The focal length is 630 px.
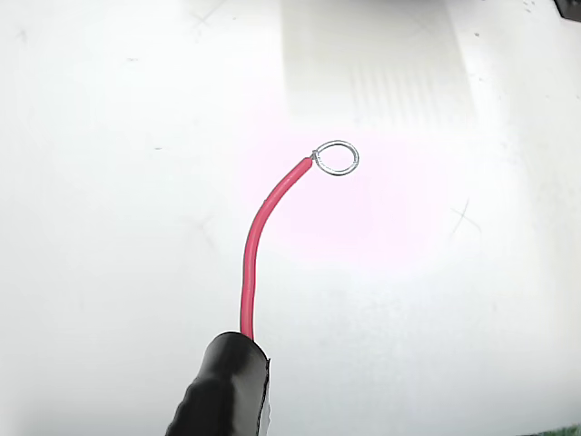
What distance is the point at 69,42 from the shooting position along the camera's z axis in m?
0.30

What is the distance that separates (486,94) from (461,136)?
1.19 inches

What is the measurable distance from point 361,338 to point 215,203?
8.2 cm

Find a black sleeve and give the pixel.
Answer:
(222, 386)

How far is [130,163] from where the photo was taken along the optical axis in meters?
0.27

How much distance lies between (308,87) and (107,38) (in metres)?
0.11

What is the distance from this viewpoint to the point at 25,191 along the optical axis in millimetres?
260

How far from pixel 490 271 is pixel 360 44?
12.8 cm

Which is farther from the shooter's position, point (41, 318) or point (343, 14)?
point (343, 14)

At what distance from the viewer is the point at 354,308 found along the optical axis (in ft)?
0.80

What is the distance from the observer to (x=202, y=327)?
237mm

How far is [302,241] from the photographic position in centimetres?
25.4

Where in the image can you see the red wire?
(253, 238)

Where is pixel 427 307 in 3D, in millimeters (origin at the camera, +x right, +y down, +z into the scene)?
(47, 35, 243)

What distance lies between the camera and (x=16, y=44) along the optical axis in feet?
0.98

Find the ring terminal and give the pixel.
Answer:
(338, 159)

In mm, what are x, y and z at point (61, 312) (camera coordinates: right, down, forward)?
(-101, 38, 237)

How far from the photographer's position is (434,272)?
0.819ft
